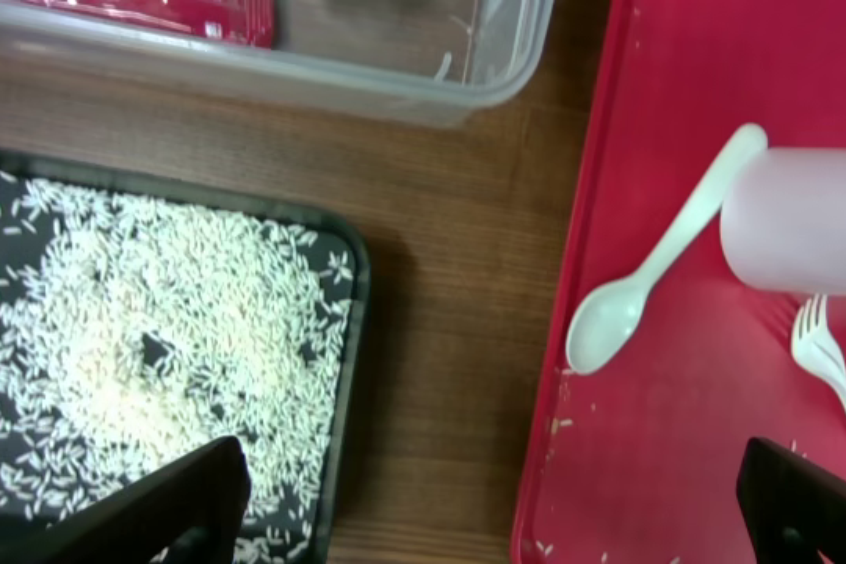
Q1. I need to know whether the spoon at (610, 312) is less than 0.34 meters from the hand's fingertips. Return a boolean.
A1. true

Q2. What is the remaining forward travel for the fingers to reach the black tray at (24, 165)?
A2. 13.9 centimeters

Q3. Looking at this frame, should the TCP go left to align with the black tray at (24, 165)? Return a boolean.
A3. true

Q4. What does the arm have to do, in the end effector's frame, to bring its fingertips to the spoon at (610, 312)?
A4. right 5.8 centimeters / down 5.6 centimeters / forward 15.7 centimeters

